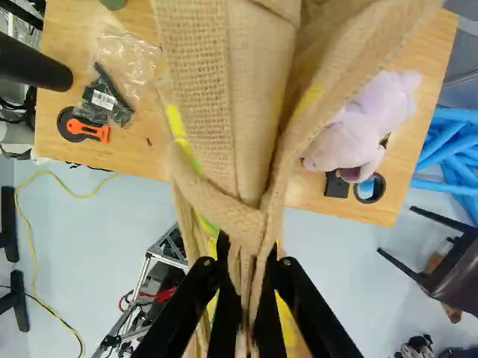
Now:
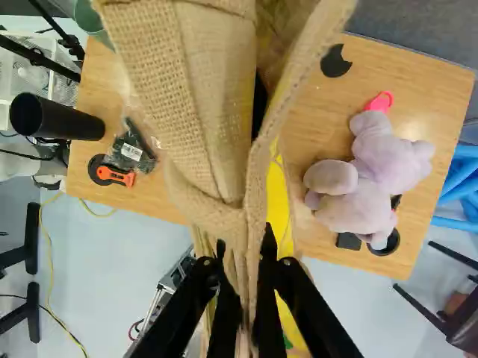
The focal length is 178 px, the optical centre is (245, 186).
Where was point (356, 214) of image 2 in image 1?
[345, 143]
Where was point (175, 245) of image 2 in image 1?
[164, 222]
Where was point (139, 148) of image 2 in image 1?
[111, 95]
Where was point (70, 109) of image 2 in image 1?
[33, 51]
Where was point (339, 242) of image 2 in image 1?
[327, 191]
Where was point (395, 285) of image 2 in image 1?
[379, 249]
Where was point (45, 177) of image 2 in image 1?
[14, 145]
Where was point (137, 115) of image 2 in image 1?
[107, 61]
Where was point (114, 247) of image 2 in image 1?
[99, 229]
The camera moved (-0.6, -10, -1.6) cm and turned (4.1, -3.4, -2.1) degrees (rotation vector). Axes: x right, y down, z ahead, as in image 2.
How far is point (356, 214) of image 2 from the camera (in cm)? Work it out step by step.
Same point in image 1: (345, 143)
Lens distortion: small
With the camera's turn undone = (345, 143) rotated by (-4.1, 3.4, 2.1) degrees = (359, 159)
Shift in y = 159 - 214 = -55 px
Pixels from centre = 159 - 186 = -27 px
Depth = (focal length * move down - pixels from centre * move ahead) / shift = (178 * (-10) - (-27) * (-1.6)) / (-55) = (-1780 - 43.2) / (-55) = -1823.2 / (-55) = 33.1 cm
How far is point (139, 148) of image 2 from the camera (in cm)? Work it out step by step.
Same point in image 1: (111, 95)
Lens distortion: small
With the camera's turn undone = (111, 95) rotated by (-4.1, 3.4, 2.1) degrees = (134, 109)
Shift in y = 109 - 148 = -39 px
Pixels from centre = 109 - 186 = -77 px
Depth = (focal length * move down - pixels from centre * move ahead) / shift = (178 * (-10) - (-77) * (-1.6)) / (-39) = (-1780 - 123.2) / (-39) = -1903.2 / (-39) = 48.8 cm
